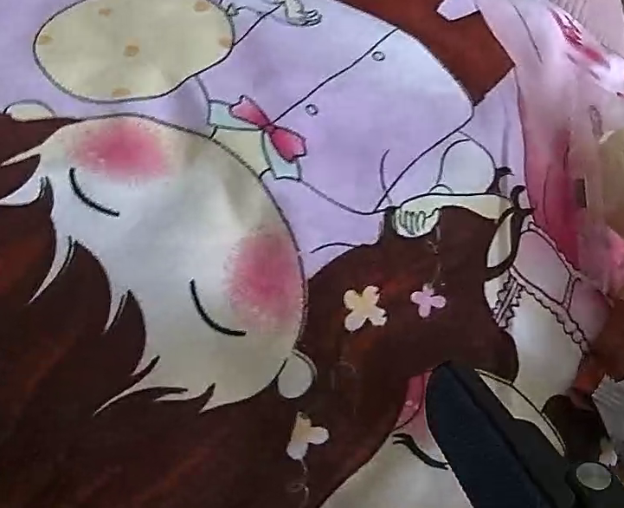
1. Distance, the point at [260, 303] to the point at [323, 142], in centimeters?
Straight line: 5.6 centimetres.
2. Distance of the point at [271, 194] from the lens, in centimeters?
Roughly 15.2 centimetres.
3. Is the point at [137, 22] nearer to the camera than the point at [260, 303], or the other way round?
Closer: the point at [260, 303]
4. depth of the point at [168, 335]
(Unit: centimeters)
Close to 12.8 centimetres.
